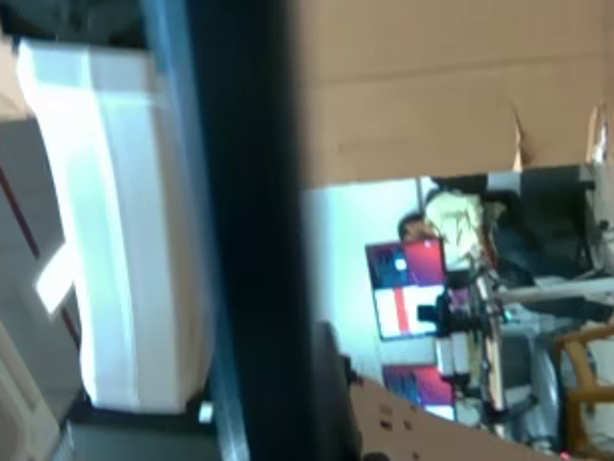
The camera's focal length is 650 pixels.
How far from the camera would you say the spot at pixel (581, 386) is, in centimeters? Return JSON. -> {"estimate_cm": 197}
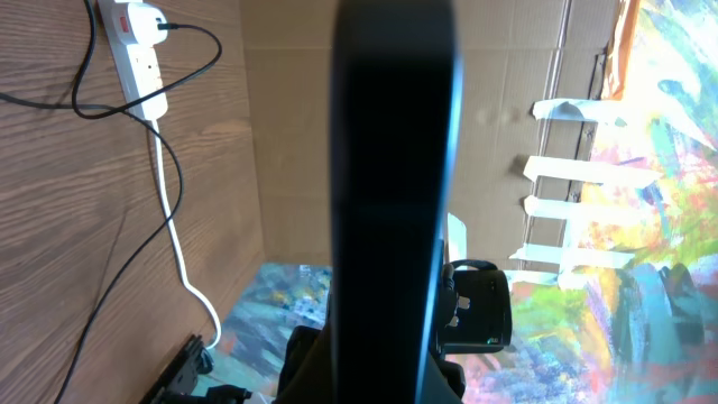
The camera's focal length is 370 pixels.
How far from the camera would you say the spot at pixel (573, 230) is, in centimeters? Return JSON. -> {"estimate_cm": 98}
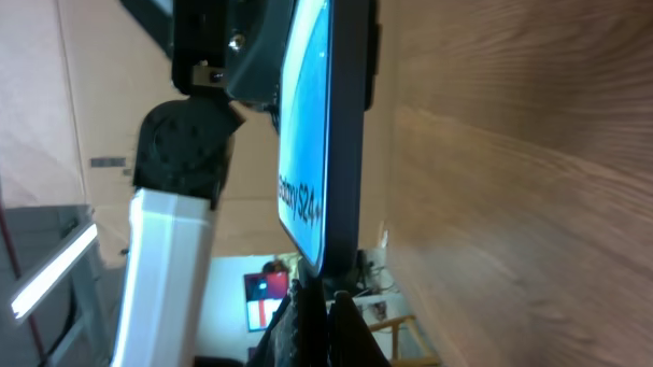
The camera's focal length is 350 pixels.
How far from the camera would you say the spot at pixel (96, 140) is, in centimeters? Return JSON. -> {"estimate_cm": 70}
